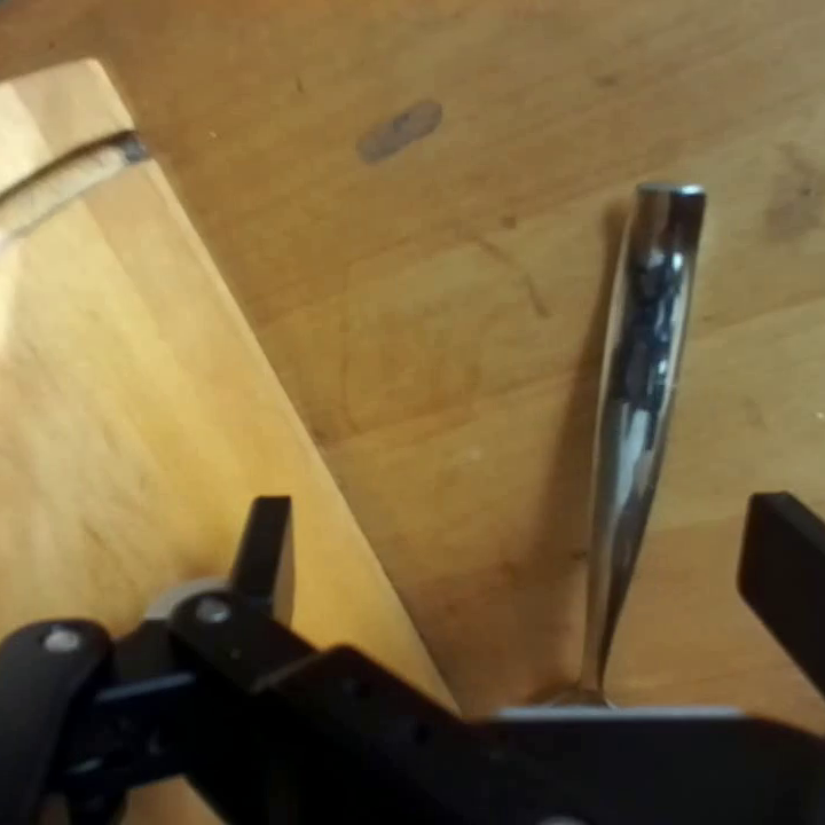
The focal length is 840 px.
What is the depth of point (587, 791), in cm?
7.6
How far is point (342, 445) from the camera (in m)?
0.22
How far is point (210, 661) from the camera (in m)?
0.10
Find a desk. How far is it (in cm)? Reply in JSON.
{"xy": [429, 287], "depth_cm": 19.6}
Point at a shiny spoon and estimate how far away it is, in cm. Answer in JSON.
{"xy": [635, 424], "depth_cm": 19.0}
